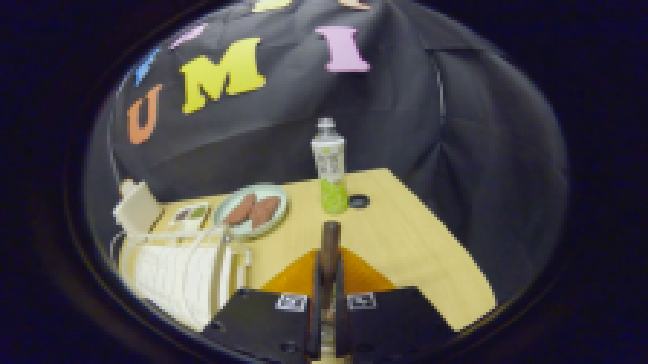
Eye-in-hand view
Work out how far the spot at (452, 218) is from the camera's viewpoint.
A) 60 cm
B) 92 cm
A) 60 cm
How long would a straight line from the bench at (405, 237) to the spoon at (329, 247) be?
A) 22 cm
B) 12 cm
A) 22 cm
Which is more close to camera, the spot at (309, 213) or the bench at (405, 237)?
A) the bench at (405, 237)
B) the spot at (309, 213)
A) the bench at (405, 237)
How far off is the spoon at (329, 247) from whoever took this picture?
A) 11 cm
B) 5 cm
A) 11 cm
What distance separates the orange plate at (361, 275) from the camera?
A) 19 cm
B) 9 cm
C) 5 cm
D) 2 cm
B) 9 cm
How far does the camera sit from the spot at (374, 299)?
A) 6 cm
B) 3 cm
A) 6 cm
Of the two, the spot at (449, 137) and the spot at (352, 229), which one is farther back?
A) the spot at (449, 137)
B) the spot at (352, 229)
A) the spot at (449, 137)
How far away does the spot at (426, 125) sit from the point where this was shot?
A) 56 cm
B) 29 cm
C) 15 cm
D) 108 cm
A) 56 cm
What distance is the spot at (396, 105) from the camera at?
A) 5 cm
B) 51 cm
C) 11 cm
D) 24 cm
B) 51 cm
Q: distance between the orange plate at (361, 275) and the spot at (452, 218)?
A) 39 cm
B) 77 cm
B) 77 cm
